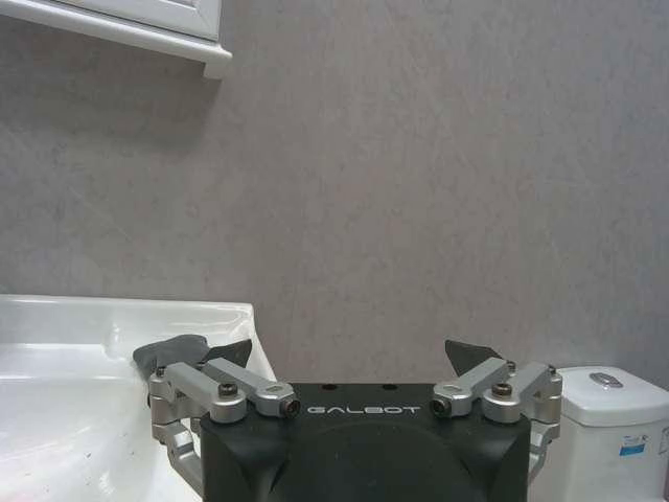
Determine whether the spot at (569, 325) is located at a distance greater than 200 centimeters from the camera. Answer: No
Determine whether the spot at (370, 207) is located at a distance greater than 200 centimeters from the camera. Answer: No
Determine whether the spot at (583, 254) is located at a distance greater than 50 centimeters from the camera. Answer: Yes
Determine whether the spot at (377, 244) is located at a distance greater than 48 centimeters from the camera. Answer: Yes
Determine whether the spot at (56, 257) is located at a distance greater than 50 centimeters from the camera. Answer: Yes
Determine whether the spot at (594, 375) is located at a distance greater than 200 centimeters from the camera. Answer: No
